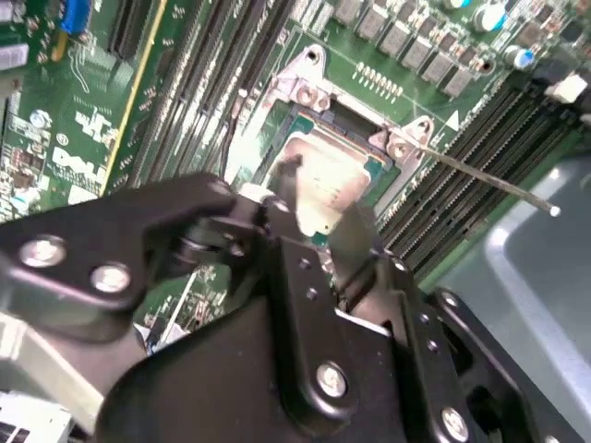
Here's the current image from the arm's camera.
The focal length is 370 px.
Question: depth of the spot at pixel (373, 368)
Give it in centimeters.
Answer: approximately 8.1cm

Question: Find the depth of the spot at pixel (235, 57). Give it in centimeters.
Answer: approximately 14.6cm

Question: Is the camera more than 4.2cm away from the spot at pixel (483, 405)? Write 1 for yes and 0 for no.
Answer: 1

